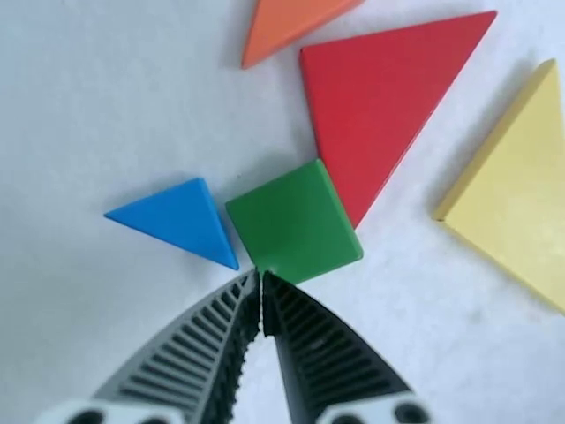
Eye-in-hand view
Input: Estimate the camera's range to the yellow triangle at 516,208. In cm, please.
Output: I'd estimate 13.3 centimeters.
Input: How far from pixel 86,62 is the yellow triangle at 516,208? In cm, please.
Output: 14.7 centimeters
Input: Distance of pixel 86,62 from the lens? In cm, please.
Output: The camera is 12.7 centimeters from pixel 86,62.
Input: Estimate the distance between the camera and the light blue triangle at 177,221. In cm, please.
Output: It's roughly 12.8 centimeters from the lens.
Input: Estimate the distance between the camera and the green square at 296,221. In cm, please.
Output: 12.6 centimeters, roughly.
